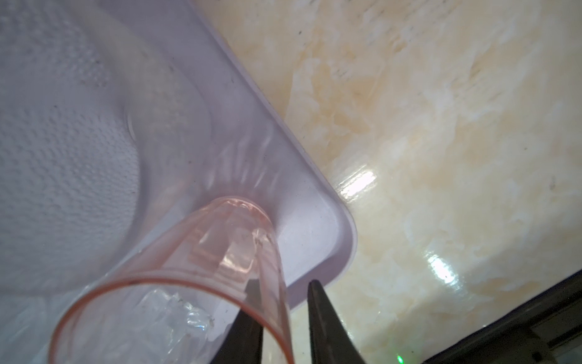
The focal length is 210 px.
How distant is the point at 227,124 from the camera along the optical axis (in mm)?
118

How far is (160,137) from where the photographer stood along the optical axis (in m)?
0.12

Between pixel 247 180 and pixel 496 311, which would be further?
pixel 496 311

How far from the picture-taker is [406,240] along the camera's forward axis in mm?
147

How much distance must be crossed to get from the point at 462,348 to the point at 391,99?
0.19 m

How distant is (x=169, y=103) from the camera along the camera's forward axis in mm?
114

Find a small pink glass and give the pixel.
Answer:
(194, 254)

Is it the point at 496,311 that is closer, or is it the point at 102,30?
the point at 102,30

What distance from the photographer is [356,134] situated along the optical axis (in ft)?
0.41

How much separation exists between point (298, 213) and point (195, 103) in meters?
0.09

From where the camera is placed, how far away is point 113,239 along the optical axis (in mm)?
137

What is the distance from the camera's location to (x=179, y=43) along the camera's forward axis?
0.11m

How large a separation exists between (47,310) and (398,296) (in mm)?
257

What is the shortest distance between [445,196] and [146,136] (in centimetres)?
18.9

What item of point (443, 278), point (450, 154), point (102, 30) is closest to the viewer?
point (102, 30)

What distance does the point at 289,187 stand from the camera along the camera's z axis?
0.13m

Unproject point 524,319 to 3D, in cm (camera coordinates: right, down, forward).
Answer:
(17.4, 9.5, 16.6)

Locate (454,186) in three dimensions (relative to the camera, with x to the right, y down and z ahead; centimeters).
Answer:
(10.5, 0.3, 13.7)
